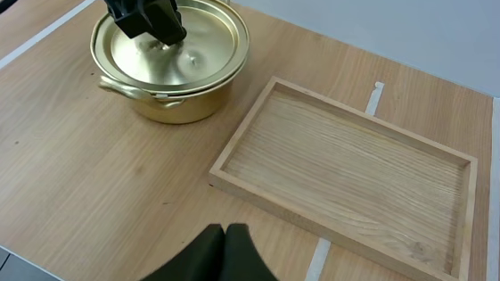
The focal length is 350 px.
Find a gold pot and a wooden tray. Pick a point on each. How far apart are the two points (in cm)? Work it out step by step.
Gold pot: pixel (176, 84), depth ≈ 34.3 cm
Wooden tray: pixel (365, 184), depth ≈ 37.4 cm
Difference in the image plane ≈ 22.2 cm
Depth difference = 37.4 - 34.3 = 3.1 cm
Straight-line distance = √(difference in the image plane² + depth difference²) = √(22.2² + 3.1²) = 22.4 cm
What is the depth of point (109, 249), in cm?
31.4
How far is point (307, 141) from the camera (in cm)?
39.8
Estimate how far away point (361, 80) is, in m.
0.48
